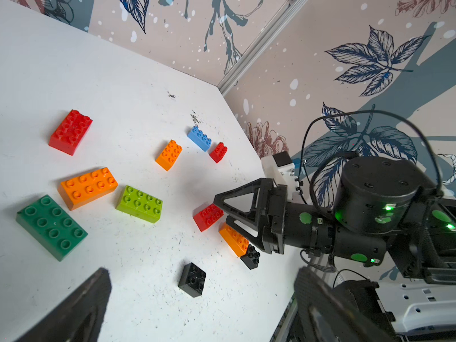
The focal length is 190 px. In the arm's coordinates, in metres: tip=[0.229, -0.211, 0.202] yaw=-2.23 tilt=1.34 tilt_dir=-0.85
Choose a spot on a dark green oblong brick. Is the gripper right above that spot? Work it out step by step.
Dark green oblong brick: at (51, 226)
Where the gripper would land: (87, 329)
Gap right in the image ≈ -0.073 m
Gap up in the image ≈ 0.073 m
Image right, in the arm's axes = (cos(yaw), sin(yaw)) = (cos(-2.23), sin(-2.23)) = (-0.612, -0.790)
Image up, in the arm's axes = (-sin(yaw), cos(yaw)) = (0.790, -0.612)
Move = gap right × image right + gap up × image up = -0.073 × (-0.612, -0.790) + 0.073 × (0.790, -0.612) = (0.102, 0.013) m
New position = tip + move = (0.229, -0.211) + (0.102, 0.013) = (0.331, -0.198) m
Length of the move = √(0.102² + 0.013²) = 0.103 m
Lined up (within 0.02 m)? 0.103 ≥ 0.02, so no
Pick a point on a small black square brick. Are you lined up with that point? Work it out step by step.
Small black square brick: at (250, 256)
Where the gripper would land: (87, 329)
Gap right in the image ≈ 0.255 m
Gap up in the image ≈ 0.126 m
Image right, in the arm's axes = (cos(yaw), sin(yaw)) = (cos(-2.23), sin(-2.23)) = (-0.612, -0.790)
Image up, in the arm's axes = (-sin(yaw), cos(yaw)) = (0.790, -0.612)
Move = gap right × image right + gap up × image up = 0.255 × (-0.612, -0.790) + 0.126 × (0.790, -0.612) = (-0.057, -0.279) m
New position = tip + move = (0.229, -0.211) + (-0.057, -0.279) = (0.172, -0.490) m
Length of the move = √((-0.057)² + (-0.279)²) = 0.285 m
Lined up (within 0.02 m)? 0.285 ≥ 0.02, so no
